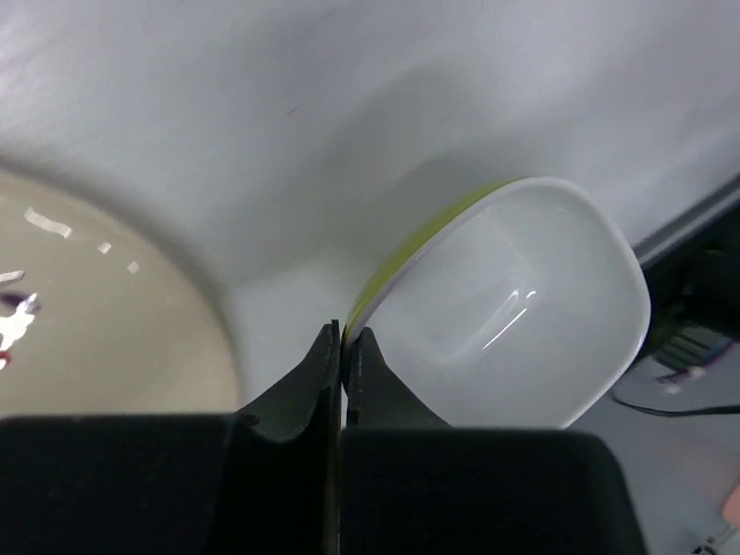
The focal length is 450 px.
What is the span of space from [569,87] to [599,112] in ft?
0.090

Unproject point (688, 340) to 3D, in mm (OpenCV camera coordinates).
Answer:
(267, 50, 373)

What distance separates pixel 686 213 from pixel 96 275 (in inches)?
13.55

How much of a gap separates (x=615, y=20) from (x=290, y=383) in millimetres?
239

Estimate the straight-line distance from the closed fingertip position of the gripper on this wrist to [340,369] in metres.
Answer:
0.039

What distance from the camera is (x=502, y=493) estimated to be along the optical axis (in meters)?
0.030

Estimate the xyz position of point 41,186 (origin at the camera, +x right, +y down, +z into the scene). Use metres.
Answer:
(-0.106, -0.030, 0.145)

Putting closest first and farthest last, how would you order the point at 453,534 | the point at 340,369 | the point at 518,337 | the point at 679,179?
1. the point at 453,534
2. the point at 340,369
3. the point at 518,337
4. the point at 679,179

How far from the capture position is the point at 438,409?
7.49 inches

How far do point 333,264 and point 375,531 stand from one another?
179 mm

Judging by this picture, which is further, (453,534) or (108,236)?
(108,236)

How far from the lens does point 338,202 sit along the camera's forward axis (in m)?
0.195

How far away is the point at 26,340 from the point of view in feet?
0.521

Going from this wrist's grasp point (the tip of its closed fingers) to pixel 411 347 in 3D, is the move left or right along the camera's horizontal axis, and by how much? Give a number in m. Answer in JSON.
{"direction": "right", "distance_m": 0.024}

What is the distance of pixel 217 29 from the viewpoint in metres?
0.153

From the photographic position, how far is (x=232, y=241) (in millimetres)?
183

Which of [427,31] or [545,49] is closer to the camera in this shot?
[427,31]

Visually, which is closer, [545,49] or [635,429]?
[545,49]

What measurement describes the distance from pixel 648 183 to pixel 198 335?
0.885 ft

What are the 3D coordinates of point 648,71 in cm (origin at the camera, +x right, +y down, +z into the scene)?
(15.1, -11.3, 24.1)

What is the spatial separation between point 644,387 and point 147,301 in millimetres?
380

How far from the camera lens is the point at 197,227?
0.175 metres

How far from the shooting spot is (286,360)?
21.3 cm

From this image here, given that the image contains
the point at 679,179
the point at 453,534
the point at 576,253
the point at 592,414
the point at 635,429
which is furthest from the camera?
the point at 635,429

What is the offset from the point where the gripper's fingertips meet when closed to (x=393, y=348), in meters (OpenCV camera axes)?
(0.016, 0.010, 0.034)

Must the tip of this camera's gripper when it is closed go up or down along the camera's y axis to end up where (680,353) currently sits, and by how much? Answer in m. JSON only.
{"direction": "down", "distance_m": 0.043}

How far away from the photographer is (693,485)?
0.495 m
